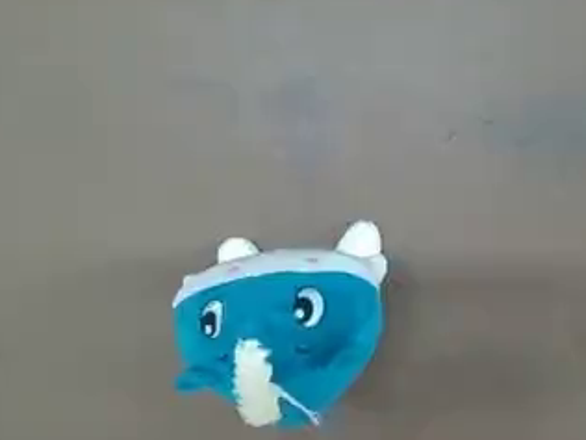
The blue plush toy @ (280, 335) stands 0.19 metres high.
